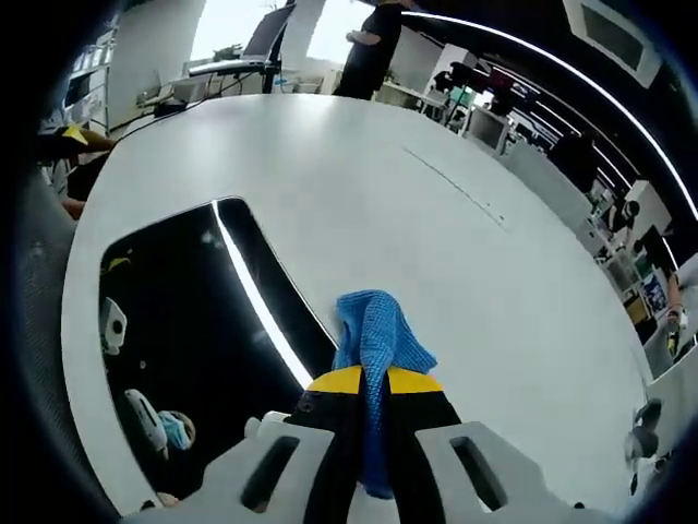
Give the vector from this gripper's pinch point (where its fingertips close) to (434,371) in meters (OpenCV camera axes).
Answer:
(0.039, 0.018, 0.014)

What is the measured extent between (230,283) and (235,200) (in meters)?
0.095

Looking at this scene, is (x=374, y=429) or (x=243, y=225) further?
(x=243, y=225)

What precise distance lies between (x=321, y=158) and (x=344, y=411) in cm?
30.2

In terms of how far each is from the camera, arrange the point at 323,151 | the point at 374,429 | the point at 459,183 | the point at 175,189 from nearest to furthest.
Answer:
the point at 374,429 → the point at 175,189 → the point at 323,151 → the point at 459,183

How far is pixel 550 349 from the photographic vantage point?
0.612 ft

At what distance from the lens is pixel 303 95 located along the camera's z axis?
1.976 feet

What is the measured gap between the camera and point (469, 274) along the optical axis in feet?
0.728

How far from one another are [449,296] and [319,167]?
21.8cm

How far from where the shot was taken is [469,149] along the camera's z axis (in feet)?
2.375

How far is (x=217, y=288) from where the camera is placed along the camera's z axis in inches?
5.12

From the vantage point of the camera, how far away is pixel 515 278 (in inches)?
9.76

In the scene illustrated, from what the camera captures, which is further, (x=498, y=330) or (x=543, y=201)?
(x=543, y=201)

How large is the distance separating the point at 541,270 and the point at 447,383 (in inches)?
11.61

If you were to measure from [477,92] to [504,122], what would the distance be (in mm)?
2248

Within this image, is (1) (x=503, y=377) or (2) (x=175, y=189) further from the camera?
(2) (x=175, y=189)

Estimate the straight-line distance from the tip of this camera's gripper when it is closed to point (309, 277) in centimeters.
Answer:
7.6

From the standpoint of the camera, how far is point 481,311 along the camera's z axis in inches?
7.57

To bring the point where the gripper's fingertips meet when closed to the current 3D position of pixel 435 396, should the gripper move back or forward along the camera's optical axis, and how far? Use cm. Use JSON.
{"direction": "back", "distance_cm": 5.3}

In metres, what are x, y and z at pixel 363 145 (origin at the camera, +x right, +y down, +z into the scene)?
(0.002, -0.213, 0.372)

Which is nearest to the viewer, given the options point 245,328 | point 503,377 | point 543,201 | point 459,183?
point 245,328

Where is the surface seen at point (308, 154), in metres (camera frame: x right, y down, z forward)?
(-0.076, -0.155, 0.291)

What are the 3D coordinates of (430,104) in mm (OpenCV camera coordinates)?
(1165, -2758, 3125)

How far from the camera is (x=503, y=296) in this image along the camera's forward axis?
21.7cm

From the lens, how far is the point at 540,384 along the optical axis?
15.3 cm

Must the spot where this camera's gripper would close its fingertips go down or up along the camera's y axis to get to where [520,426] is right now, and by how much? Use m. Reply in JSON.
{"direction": "down", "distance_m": 0.079}

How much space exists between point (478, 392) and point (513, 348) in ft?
0.226
